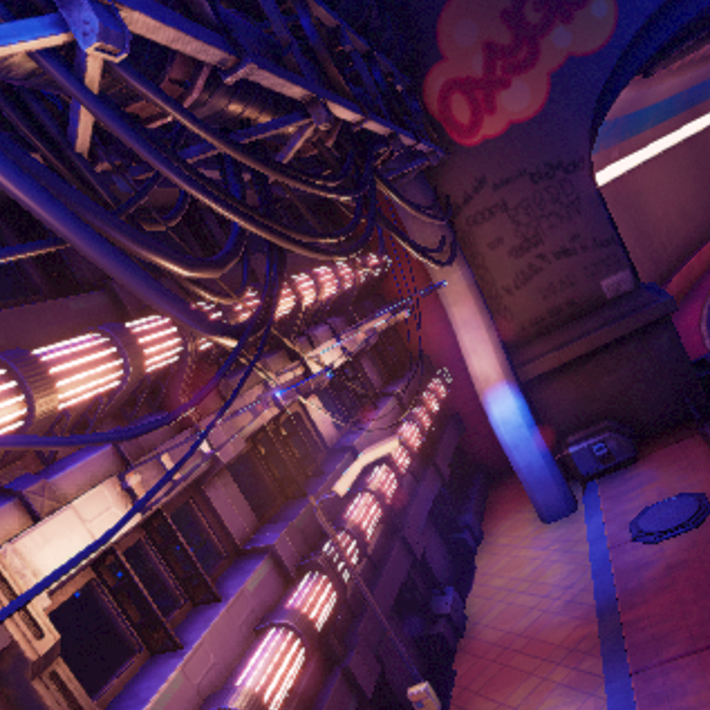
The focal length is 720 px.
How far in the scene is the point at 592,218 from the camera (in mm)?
21848

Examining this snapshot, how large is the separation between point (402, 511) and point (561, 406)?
7.66 m

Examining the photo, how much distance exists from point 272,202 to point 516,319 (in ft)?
49.1

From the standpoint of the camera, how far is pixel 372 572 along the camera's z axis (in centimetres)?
1502

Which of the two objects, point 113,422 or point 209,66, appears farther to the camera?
point 113,422

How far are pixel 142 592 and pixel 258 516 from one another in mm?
4194

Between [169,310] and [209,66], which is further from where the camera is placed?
[209,66]

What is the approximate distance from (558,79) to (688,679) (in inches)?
670

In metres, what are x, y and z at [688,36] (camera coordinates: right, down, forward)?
(11.85, -11.07, 25.14)

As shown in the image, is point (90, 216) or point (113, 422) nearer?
point (90, 216)

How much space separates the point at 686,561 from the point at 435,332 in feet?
43.5

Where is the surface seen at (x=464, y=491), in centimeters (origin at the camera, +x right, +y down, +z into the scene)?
(378, 467, 2351)

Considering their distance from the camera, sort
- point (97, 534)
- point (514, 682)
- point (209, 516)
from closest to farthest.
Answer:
point (97, 534)
point (209, 516)
point (514, 682)

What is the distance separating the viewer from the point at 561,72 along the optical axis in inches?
841

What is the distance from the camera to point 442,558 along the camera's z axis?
65.1 ft

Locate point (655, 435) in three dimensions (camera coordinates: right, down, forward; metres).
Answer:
(9.78, 2.65, 22.04)

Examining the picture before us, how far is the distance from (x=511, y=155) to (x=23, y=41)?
18.9 meters

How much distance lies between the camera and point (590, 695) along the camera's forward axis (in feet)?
39.7

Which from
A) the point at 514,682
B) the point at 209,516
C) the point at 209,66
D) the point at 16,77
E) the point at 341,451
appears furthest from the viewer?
the point at 341,451

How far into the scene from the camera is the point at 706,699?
10457 mm

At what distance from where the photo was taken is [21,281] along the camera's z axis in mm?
10940

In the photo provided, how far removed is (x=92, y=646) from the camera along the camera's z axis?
8.74 metres

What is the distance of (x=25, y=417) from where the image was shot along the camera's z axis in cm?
816
